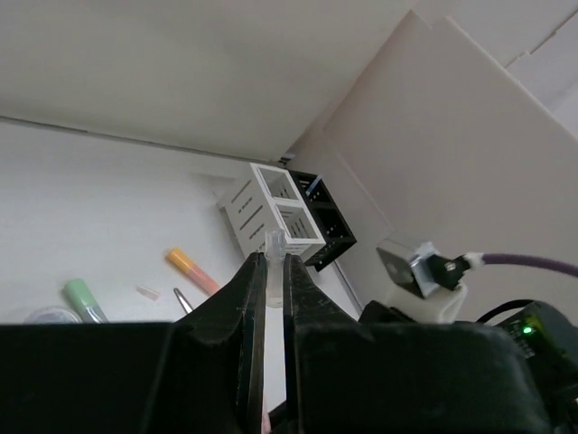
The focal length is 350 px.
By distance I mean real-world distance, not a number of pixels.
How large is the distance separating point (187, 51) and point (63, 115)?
0.247 m

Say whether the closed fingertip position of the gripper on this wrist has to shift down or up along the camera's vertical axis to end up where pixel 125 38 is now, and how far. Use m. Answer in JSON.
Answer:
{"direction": "up", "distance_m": 0.306}

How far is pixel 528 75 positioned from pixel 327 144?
786 millimetres

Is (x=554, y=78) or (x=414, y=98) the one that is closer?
(x=414, y=98)

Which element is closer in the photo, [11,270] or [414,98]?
[11,270]

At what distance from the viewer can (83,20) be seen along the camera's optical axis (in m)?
0.508

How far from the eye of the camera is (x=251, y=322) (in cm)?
7.8

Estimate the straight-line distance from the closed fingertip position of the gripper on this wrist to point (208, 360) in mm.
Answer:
104

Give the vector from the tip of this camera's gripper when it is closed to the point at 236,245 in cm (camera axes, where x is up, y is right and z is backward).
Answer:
(-3.1, -10.6, -56.5)

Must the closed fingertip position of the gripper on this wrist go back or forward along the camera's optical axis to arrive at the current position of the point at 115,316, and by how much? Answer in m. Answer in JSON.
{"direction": "forward", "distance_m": 0.334}

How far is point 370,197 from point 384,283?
22.1cm

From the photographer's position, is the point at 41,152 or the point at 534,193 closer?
the point at 41,152

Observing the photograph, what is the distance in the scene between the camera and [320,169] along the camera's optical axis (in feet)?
3.367

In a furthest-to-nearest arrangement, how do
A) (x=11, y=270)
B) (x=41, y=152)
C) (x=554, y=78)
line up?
1. (x=554, y=78)
2. (x=41, y=152)
3. (x=11, y=270)

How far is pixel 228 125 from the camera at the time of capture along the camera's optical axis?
81.7cm

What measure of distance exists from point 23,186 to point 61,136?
0.137 meters

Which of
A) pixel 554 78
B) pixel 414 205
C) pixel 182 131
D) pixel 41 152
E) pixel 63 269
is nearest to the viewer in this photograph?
pixel 63 269

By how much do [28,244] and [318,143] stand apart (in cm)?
76.1

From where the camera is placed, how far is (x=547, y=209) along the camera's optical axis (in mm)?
640

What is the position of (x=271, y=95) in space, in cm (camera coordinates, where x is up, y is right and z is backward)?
(28.5, -4.6, -79.4)

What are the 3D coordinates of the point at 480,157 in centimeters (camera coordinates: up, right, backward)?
(13.2, 38.7, -72.0)

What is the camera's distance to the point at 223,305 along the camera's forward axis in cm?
9.0

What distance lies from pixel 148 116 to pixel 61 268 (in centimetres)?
35.4

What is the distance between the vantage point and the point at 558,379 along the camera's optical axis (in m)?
0.230

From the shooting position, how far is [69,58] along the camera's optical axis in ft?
1.778

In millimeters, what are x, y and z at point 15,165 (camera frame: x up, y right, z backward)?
(85, -413, -523)

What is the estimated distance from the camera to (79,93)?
0.598m
